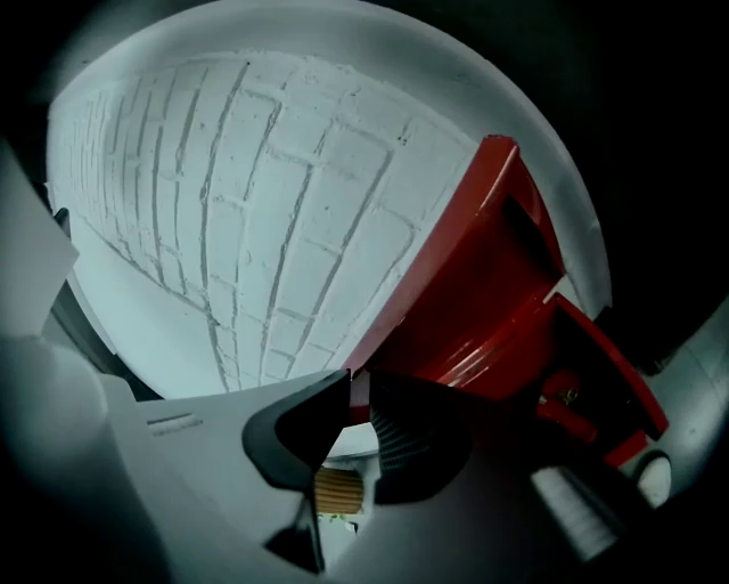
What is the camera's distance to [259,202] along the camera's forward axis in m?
0.16

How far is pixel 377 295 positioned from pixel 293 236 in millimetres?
126

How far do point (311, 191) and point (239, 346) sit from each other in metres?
0.34

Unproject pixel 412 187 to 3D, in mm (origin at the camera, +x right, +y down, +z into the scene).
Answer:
(46, -99, 149)

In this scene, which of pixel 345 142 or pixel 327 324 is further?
pixel 327 324

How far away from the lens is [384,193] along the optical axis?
0.505ft

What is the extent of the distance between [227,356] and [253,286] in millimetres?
273

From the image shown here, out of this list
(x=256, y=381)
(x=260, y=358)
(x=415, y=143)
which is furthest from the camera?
(x=256, y=381)

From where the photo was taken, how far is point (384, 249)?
187mm

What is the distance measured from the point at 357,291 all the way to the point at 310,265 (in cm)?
6.7

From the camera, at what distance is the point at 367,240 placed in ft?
0.60

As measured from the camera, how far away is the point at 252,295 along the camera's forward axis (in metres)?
0.23

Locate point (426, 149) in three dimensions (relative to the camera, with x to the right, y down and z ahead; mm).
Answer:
(56, -128, 127)

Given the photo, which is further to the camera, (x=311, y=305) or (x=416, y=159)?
(x=311, y=305)

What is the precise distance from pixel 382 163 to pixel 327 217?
2.97 inches

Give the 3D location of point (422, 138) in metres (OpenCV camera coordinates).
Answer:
(0.051, -0.137, 0.122)

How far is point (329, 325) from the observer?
0.846 ft

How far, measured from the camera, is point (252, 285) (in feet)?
0.73

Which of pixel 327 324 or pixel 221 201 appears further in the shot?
pixel 327 324

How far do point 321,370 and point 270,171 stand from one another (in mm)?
344

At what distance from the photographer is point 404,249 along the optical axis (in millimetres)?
185

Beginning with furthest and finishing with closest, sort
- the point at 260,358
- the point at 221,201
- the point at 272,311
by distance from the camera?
the point at 260,358, the point at 272,311, the point at 221,201

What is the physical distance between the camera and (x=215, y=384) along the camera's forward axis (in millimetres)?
483
